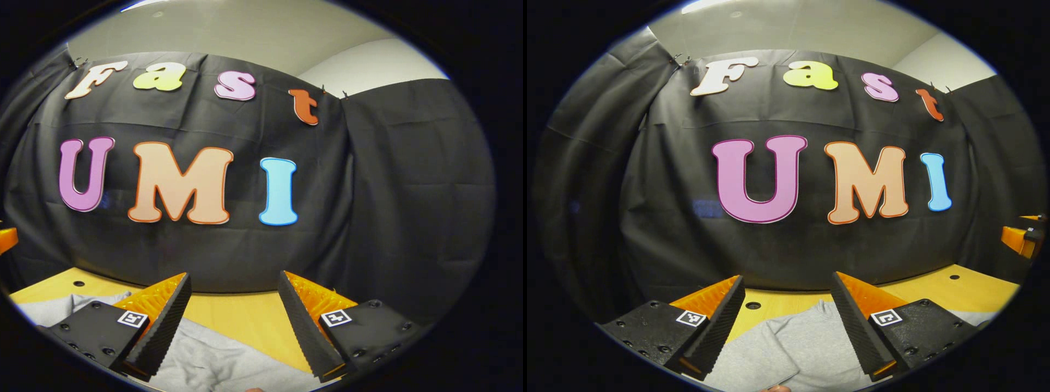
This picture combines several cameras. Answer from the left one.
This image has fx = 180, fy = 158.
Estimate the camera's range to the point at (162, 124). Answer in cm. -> 58.1 centimetres
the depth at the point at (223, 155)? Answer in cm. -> 68.0 centimetres
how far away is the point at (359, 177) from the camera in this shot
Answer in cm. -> 94.3 centimetres
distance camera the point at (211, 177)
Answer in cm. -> 64.5 centimetres
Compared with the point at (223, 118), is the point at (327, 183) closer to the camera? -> No
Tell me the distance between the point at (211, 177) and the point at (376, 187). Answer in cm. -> 85.7 centimetres
